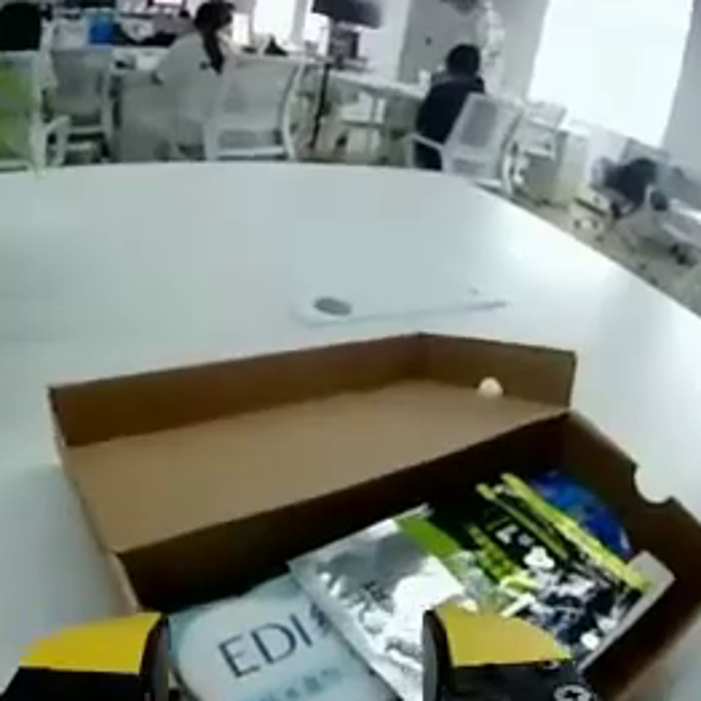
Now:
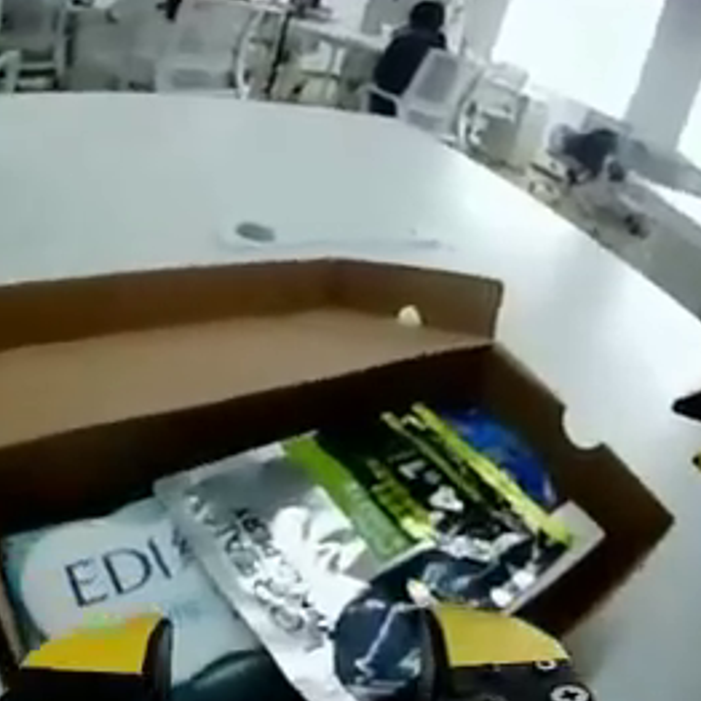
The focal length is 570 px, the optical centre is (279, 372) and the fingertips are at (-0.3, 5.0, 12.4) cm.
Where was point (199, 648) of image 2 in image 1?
out of view
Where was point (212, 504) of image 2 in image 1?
[343, 579]
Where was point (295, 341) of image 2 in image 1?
[388, 416]
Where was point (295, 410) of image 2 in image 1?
[406, 489]
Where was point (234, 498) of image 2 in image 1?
[361, 573]
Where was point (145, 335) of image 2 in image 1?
[247, 418]
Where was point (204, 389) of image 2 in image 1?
[323, 474]
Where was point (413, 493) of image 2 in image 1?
[510, 555]
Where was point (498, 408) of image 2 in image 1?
[578, 470]
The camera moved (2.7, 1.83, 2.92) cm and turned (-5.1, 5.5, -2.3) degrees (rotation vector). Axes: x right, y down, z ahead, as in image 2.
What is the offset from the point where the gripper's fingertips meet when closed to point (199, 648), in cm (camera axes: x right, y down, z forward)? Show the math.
Match in image 1: out of view, so can't triangulate
Depth ≈ 17.1 cm
Right of the camera ≈ -2.6 cm
Down from the camera ≈ 9.1 cm
Offset = (right, down, depth) - fingertips = (-2.6, 9.1, 17.1) - (-0.3, 5.0, 12.4) = (-2.3, 4.1, 4.7) cm
Would the fingertips close on that exact spot? no
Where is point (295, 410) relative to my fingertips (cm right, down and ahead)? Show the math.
Match in image 1: (406, 489)
Lens distortion: too large to triangulate
Depth ≈ 25.4 cm
Right of the camera = (x - centre x) · depth / focal length = (295 - 279) · 25.4 / 570 = 0.7 cm
Down from the camera = (y - centre y) · depth / focal length = (410 - 372) · 25.4 / 570 = 1.7 cm
Offset = (right, down, depth) - fingertips = (0.7, 1.7, 25.4) - (-0.3, 5.0, 12.4) = (1.0, -3.3, 13.0) cm
Would the fingertips close on that exact spot? no
